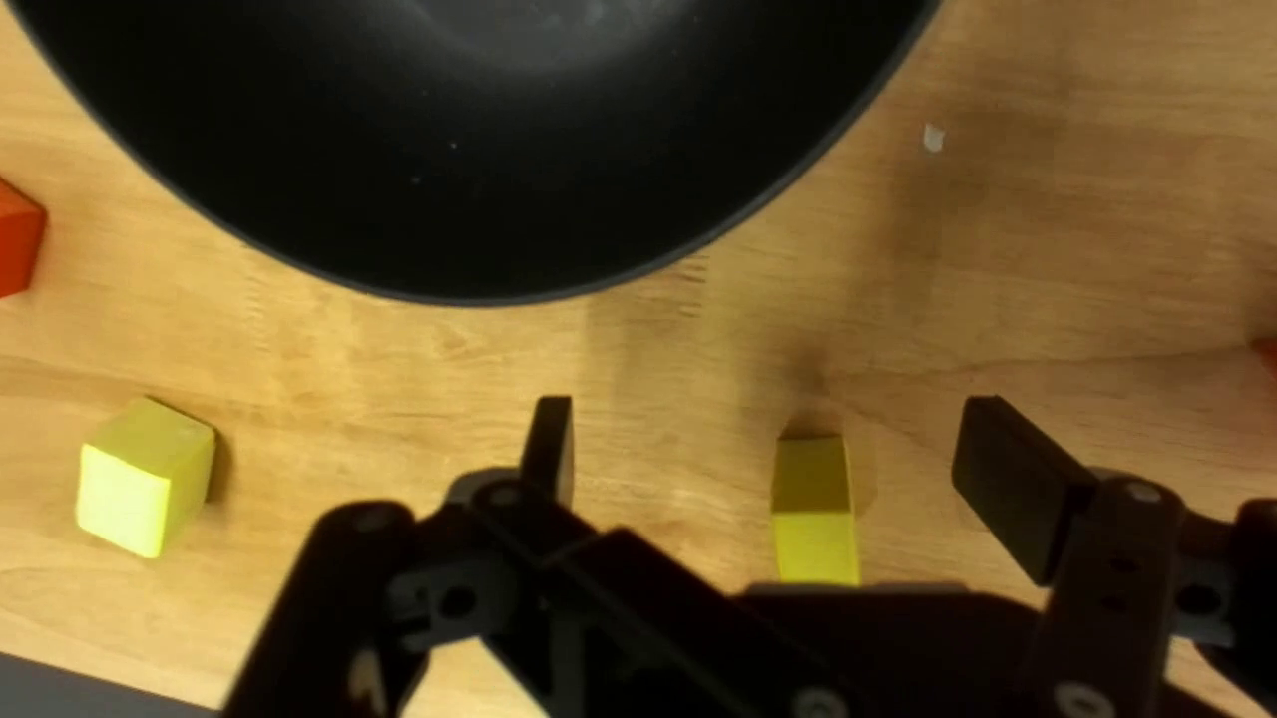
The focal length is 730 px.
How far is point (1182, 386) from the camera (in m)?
0.17
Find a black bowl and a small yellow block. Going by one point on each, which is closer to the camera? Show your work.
Black bowl: at (463, 151), depth ~ 17.2 cm
Small yellow block: at (148, 450), depth ~ 22.2 cm
Comparison: 17.2 < 22.2
Closer: black bowl
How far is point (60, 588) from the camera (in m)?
0.29
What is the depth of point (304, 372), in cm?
22.5
